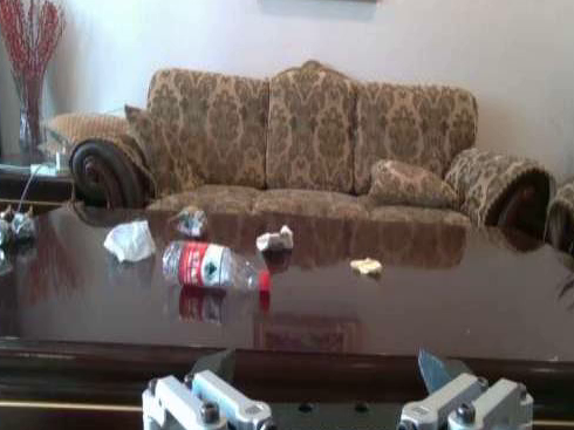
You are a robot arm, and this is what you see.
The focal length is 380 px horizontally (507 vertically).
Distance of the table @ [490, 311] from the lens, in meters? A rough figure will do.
0.75 meters.
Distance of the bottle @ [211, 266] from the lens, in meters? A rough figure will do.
0.77 meters.
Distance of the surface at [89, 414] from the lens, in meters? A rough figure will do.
0.61 meters.
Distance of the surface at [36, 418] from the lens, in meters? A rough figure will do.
0.62 meters.
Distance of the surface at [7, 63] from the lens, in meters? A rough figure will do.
2.67 meters.
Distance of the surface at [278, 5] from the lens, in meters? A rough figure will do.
2.55 meters.
